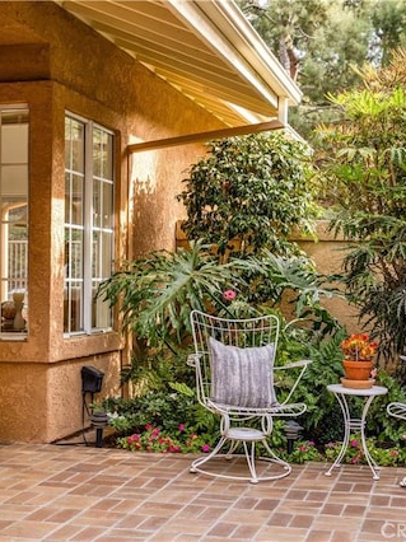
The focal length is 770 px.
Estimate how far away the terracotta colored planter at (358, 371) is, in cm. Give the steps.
Edges: (342, 366), (373, 367)
Real size ≈ 23.1 cm
Apparent size = √((373 − 342)² + (367 − 366)²) = 31 px
Depth = focal length × real size / apparent size = 770 × 23.1 / 31 = 573.8 cm
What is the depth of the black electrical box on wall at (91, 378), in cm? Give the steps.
Edges: (92, 366), (92, 394)
Real size ≈ 24.1 cm
Apparent size = 394 − 366 = 28 px
Depth = focal length × real size / apparent size = 770 × 24.1 / 28 = 662.8 cm
